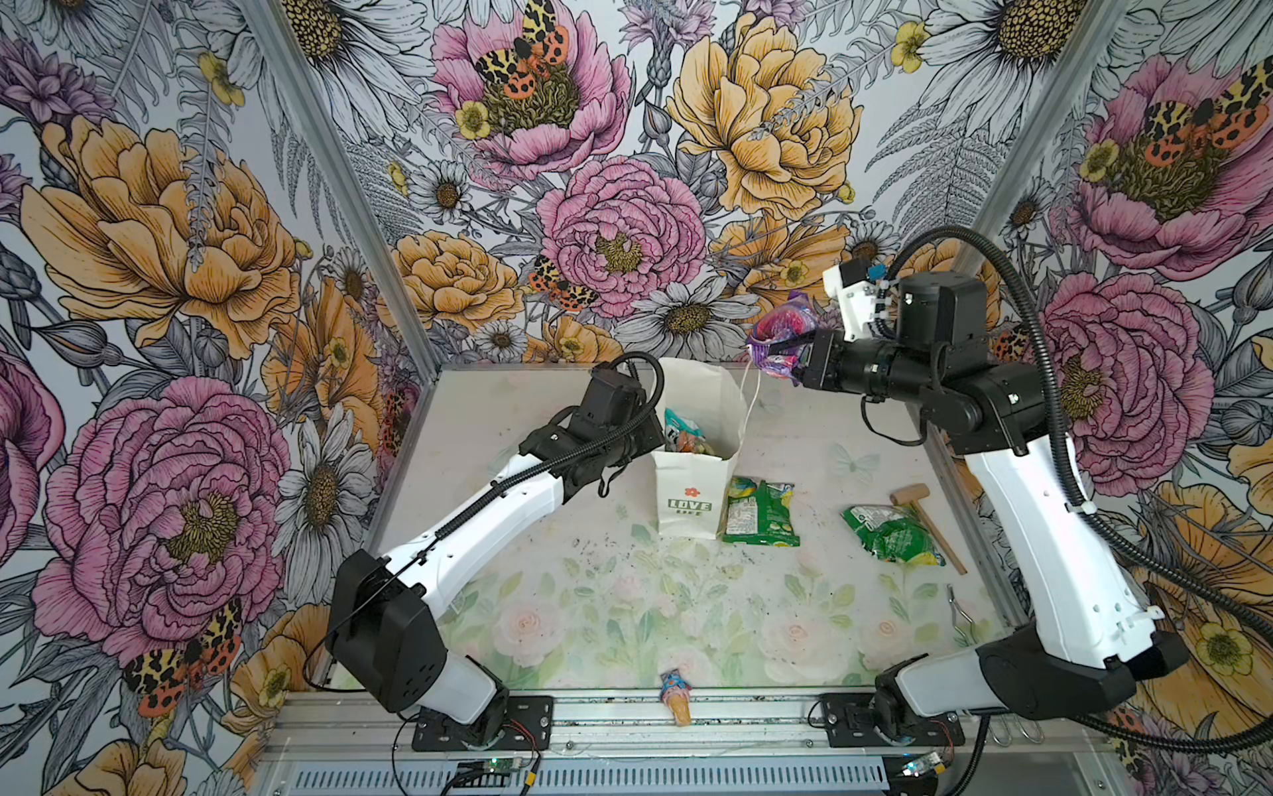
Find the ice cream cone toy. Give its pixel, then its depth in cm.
(675, 690), 75.7 cm
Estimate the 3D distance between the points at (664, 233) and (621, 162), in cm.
15.9
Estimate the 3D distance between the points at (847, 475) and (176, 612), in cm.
107.5
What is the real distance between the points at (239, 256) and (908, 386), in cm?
86.1
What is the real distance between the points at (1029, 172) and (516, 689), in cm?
122.9
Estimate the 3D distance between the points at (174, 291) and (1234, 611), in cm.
105.4
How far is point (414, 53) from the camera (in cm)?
77.9
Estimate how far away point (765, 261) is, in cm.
106.1
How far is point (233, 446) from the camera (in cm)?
68.3
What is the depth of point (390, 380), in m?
1.098
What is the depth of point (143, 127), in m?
0.561
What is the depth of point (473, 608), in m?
0.867
